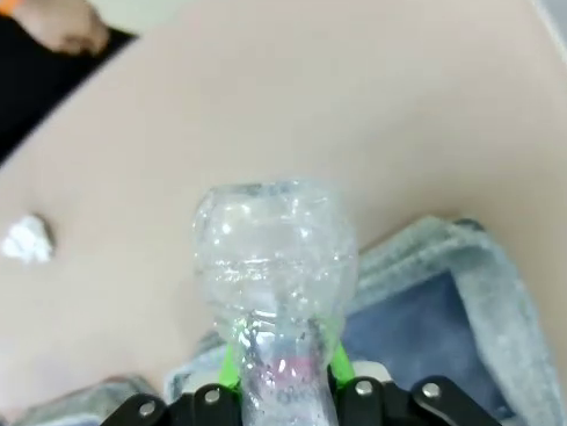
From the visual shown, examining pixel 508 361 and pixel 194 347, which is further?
pixel 194 347

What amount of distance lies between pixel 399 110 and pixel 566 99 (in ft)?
0.46

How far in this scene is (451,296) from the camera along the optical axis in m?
0.31

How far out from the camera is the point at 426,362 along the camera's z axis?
324mm

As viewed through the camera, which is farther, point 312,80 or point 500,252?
point 312,80

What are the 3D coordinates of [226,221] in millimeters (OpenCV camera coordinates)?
(-16, 2, 122)

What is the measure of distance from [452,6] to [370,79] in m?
0.09

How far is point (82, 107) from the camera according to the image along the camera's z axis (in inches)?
15.59

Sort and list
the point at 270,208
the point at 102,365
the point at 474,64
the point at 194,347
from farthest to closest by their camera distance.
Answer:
the point at 102,365 → the point at 194,347 → the point at 474,64 → the point at 270,208

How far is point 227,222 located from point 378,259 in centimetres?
20.3

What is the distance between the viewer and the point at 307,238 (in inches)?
4.70

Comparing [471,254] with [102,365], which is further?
[102,365]

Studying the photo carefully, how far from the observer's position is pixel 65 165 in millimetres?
410

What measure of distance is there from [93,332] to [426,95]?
40.8cm

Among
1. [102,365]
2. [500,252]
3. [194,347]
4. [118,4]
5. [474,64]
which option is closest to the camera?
[500,252]

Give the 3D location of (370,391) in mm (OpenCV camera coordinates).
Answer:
(23, 47, 105)

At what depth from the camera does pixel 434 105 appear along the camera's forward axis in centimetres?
30.8

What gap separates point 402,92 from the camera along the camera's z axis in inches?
12.37

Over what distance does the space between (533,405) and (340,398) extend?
0.735 feet

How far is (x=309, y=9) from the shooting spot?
32.6 centimetres

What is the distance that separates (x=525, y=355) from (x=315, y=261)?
20.8 centimetres

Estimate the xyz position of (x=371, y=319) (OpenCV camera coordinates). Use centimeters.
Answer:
(7.2, 8.6, 33.2)

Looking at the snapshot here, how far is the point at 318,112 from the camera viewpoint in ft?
1.09
